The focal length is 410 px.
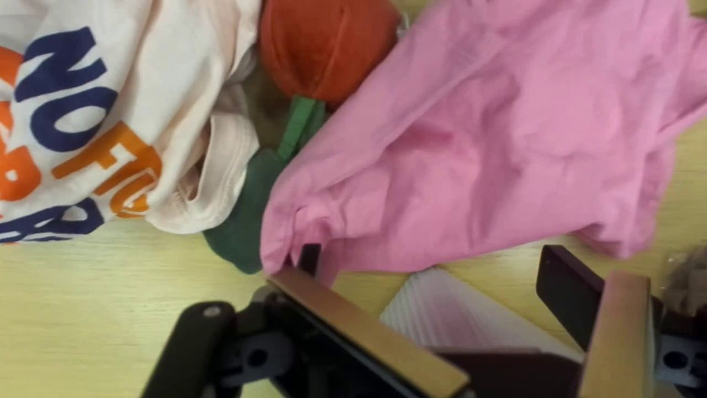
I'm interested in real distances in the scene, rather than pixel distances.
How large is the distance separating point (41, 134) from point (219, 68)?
88mm

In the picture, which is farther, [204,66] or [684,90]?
[684,90]

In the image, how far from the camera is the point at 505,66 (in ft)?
0.802

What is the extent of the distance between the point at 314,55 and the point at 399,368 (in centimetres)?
16.3

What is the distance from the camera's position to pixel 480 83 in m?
0.248

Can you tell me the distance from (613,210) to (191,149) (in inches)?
10.17

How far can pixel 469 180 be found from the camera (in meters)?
0.264

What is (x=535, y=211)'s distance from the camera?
254mm

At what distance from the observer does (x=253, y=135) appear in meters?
0.234

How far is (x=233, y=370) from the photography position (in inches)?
4.24

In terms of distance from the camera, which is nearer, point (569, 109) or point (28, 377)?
point (569, 109)

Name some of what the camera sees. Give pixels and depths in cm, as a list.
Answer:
- pink cloth [485,137]: 25.8 cm
- red-orange plush ball [326,44]: 19.7 cm

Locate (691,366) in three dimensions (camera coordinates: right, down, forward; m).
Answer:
(0.093, 0.046, 0.112)

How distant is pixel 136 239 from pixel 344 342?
25.3 centimetres

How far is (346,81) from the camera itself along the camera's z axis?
210mm

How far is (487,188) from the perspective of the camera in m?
0.261

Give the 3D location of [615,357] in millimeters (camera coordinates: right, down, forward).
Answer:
(54, 32, 84)

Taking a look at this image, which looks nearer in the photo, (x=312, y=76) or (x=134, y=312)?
(x=312, y=76)
